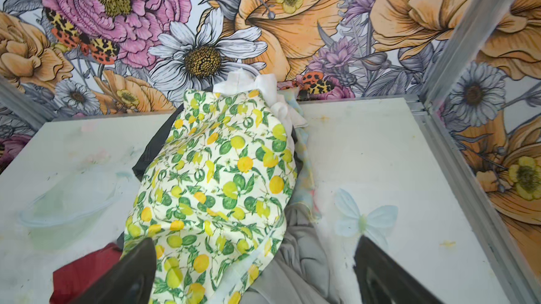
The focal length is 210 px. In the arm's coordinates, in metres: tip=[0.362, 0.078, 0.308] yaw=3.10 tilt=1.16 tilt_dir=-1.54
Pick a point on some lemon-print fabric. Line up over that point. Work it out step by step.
Lemon-print fabric: at (218, 182)
Spot straight below the gripper: (281, 288)
Error right in the image ~ -0.079 m
Error up in the image ~ 0.117 m
Image right, in the arm's axes = (cos(yaw), sin(yaw)) = (cos(3.10), sin(3.10)) = (-0.999, 0.042)
Image up, in the arm's axes = (-sin(yaw), cos(yaw)) = (-0.042, -0.999)
Move = error right * image right + error up * image up = -0.079 * (-0.999, 0.042) + 0.117 * (-0.042, -0.999) = (0.074, -0.120) m
Target = tip + move = (0.362, 0.078) + (0.074, -0.120) = (0.436, -0.042) m
Distance to move = sqrt(0.074**2 + (-0.120)**2) = 0.141 m
Lined up before the move (within 0.02 m)? 0.141 >= 0.02, so no
